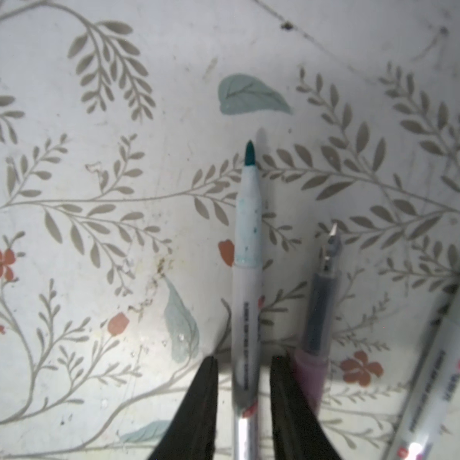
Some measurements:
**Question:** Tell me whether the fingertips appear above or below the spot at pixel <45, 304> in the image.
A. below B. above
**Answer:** A

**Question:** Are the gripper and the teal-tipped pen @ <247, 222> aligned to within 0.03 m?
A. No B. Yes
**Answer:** A

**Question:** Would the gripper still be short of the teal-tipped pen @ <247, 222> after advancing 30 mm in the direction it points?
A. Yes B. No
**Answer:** B

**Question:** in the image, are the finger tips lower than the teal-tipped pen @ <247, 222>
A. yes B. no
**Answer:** A

